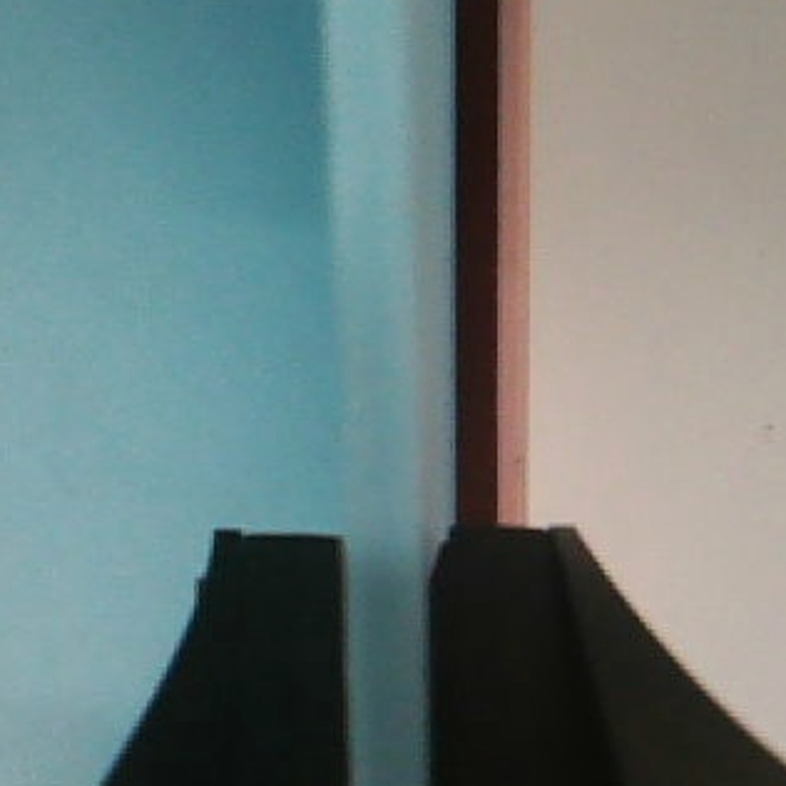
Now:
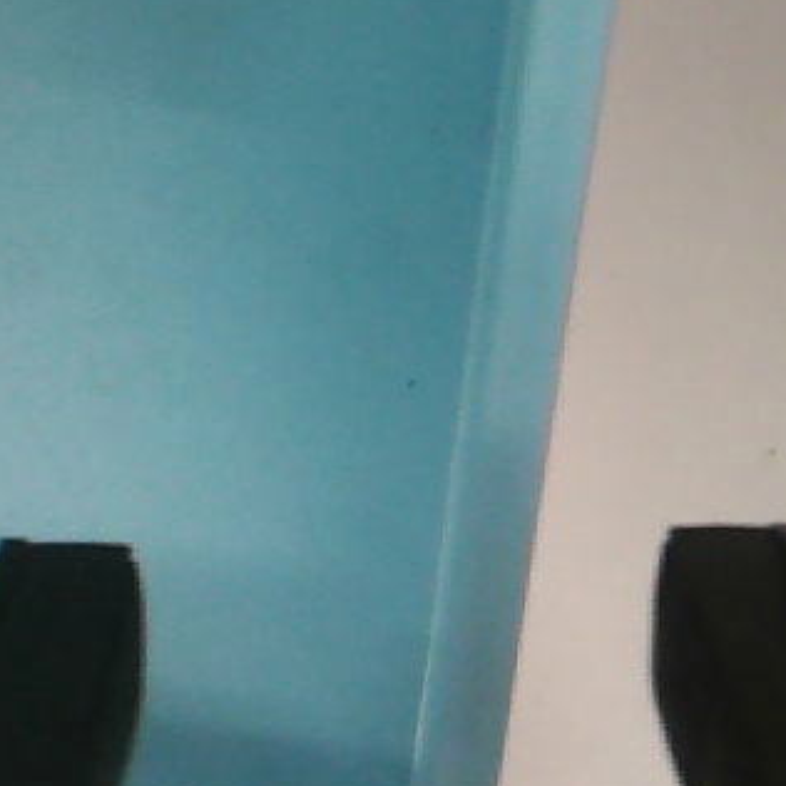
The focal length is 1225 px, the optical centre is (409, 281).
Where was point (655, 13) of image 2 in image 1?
[642, 80]
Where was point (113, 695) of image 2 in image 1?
on the gripper
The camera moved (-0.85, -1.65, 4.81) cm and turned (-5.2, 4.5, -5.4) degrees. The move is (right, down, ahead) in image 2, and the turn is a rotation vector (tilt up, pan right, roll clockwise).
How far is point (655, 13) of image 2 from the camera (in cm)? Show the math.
Same point in image 1: (642, 80)
Lens distortion: small
With the camera's turn undone = (642, 80) rotated by (5.2, -4.5, 5.4) degrees = (570, -14)
Parallax in x = 570 - 655 = -85 px
Pixels from centre = 570 - 409 = 161 px
Depth = (focal length × move right - pixels from centre × move ahead) / parallax = (1225 × (-0.85) - 161 × 4.81) / (-85) = (-1041.25 - 774.41) / (-85) = -1815.66 / (-85) = 21.4 cm
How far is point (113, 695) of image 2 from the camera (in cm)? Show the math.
Same point in image 1: it moves with the camera, so can't triangulate
Depth by eye ≈ 9.3 cm
